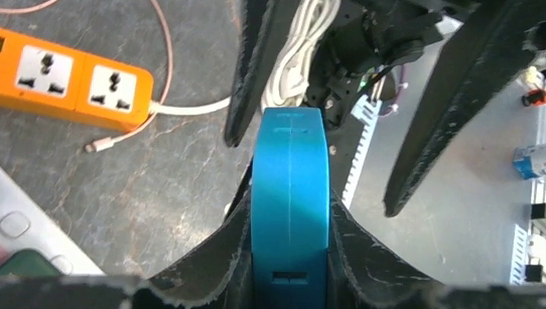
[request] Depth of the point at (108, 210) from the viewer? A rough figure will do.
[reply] 0.37 m
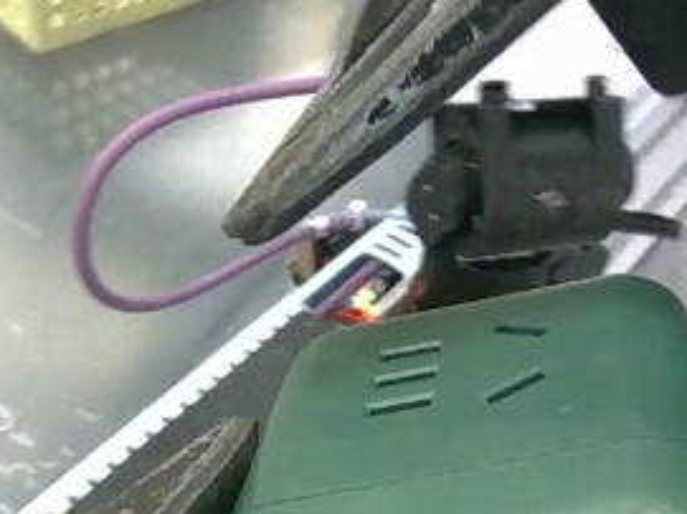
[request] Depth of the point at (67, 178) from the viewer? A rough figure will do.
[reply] 0.62 m
